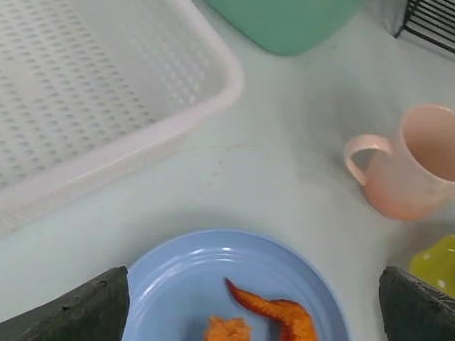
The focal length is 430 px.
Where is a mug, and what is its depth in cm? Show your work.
Pixel: (441, 150)
Opposite edges: (398, 129), (445, 202)
Span in the image = √((445 − 398)² + (202 − 129)²) = 87 px
Actual span ≈ 8.1 cm
Distance from the camera = focal length × actual span / span in the image = 430 × 8.1 / 87 = 40.0 cm
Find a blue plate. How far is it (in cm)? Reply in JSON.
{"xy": [176, 286], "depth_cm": 35.4}
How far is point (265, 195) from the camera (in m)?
0.418
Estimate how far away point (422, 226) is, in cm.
44.7
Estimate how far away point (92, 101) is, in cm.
41.4
